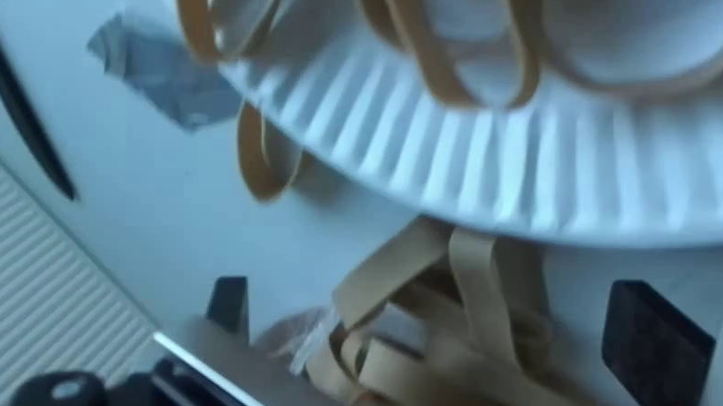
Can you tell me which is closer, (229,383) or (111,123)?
(229,383)

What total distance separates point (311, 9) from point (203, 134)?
83 millimetres

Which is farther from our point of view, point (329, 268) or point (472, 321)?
point (329, 268)

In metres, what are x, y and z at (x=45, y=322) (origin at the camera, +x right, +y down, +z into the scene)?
(-0.162, 0.062, 0.329)

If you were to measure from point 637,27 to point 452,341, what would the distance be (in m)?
0.11

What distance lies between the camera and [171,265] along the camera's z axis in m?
0.32

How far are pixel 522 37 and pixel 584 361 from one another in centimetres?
10.7

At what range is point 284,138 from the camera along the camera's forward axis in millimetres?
211

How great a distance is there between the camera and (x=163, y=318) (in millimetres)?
355

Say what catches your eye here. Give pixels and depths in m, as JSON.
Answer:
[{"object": "paper plate", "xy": [555, 199], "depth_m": 0.166}]

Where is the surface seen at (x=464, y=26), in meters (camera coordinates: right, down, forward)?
(0.024, -0.041, 0.159)

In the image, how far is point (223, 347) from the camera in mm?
116

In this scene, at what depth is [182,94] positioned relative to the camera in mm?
235

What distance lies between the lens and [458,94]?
0.17m

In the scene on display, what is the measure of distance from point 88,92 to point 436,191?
0.16m

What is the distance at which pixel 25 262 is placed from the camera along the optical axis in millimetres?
336

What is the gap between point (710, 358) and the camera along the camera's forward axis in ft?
0.42

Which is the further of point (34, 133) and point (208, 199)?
point (34, 133)
